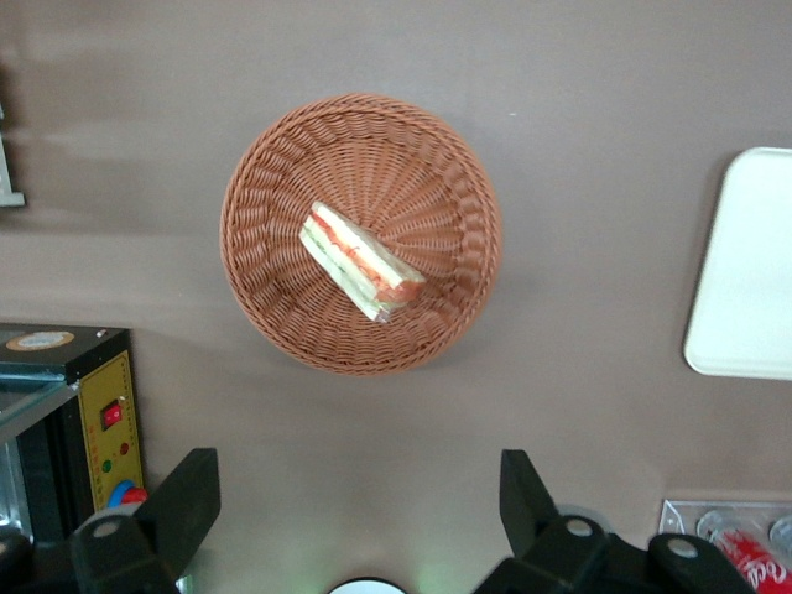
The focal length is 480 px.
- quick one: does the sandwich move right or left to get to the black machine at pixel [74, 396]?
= left
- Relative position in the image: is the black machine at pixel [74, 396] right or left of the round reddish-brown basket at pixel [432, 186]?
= left
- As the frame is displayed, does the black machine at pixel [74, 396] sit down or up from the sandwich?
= down
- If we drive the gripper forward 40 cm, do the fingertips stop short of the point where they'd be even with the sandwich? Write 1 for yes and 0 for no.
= 0
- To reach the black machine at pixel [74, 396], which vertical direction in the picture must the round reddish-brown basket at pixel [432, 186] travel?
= down
